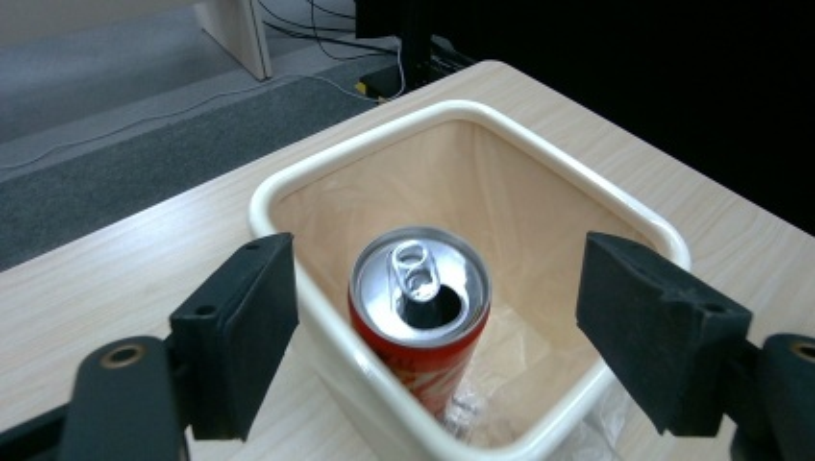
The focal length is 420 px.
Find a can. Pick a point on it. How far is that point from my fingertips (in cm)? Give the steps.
Where the fingertips would meet: at (442, 258), depth: about 11.4 cm
Can: at (419, 287), depth: about 16.1 cm
Ahead = object depth - fingertip depth = 16.1 - 11.4 = 4.7 cm
Right of the fingertips: about -0.5 cm
Down from the fingertips: about 1.4 cm
Straight-line distance = sqrt(ahead^2 + right^2 + down^2) = sqrt(4.7^2 + (-0.5)^2 + 1.4^2) = 4.9 cm
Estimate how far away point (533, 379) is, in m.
0.288
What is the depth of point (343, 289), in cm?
26.1
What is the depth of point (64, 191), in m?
1.207
